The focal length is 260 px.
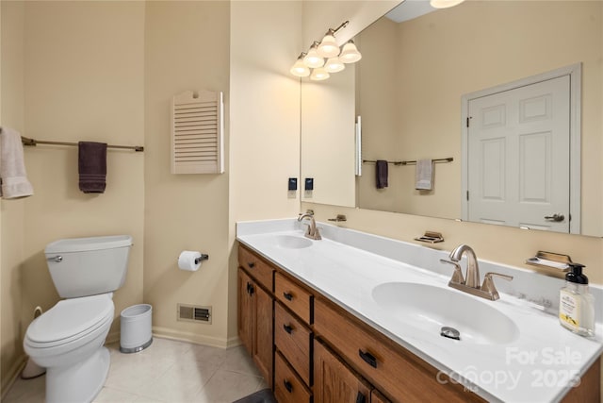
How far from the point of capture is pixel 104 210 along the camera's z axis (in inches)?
74.3

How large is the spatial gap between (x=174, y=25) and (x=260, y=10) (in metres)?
0.64

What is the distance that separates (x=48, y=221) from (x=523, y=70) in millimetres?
2688

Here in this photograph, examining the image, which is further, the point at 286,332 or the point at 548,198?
the point at 286,332

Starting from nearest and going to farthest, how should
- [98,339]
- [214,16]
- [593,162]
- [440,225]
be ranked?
[593,162], [440,225], [98,339], [214,16]

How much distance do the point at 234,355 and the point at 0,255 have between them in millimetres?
1474

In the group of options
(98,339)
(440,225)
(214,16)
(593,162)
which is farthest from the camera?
(214,16)

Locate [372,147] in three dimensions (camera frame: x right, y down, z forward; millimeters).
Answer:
(415, -313, 1502)

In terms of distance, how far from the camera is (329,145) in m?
1.89

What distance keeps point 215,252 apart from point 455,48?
70.3 inches

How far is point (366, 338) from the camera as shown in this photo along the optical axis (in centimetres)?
75

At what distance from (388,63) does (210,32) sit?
127cm

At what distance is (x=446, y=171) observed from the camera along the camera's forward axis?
44.2 inches

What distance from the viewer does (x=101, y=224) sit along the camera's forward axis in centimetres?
188

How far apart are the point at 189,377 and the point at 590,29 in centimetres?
234

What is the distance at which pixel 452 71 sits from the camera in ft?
3.59

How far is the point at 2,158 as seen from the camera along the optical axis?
1.30 meters

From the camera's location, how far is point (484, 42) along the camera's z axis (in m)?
0.98

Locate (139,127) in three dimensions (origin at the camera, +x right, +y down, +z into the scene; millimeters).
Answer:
(-1230, -560, 1960)

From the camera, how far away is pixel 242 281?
1740mm

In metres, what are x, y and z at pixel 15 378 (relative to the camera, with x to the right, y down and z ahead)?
(-1.70, 1.05, 1.53)

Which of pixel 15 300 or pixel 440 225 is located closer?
pixel 440 225

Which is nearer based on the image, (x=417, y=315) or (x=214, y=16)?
(x=417, y=315)
